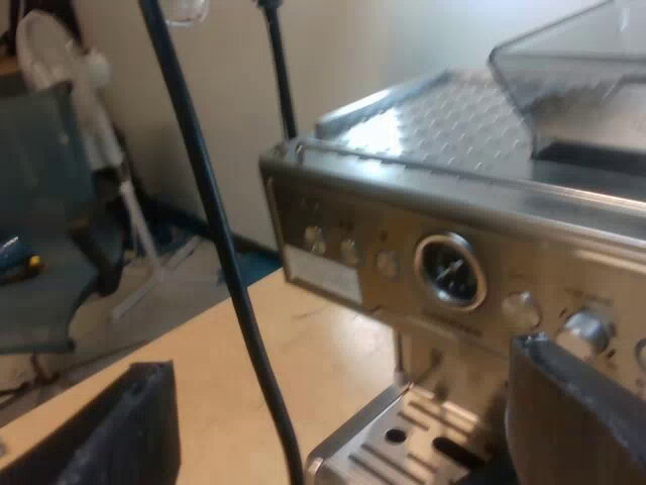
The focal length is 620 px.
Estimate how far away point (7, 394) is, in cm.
185.6
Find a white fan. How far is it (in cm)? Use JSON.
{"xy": [50, 56], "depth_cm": 180.7}
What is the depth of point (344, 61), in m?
1.481
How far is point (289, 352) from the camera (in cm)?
74.3
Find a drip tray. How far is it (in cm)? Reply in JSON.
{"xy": [409, 439], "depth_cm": 52.2}
